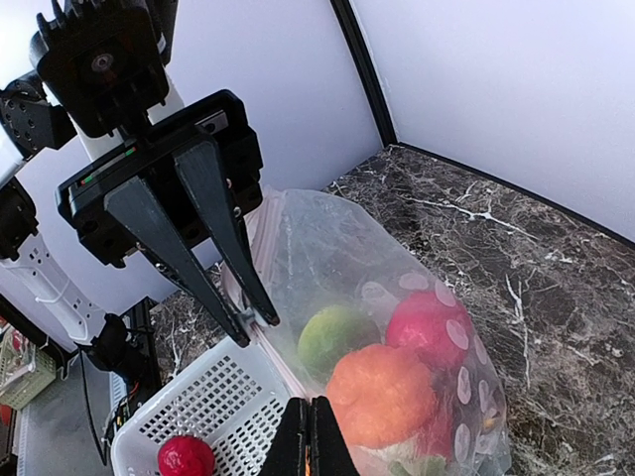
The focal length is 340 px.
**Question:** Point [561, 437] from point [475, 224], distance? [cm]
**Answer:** 35.6 cm

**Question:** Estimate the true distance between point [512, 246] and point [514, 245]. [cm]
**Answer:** 0.4 cm

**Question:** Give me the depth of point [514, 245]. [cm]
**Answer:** 45.3 cm

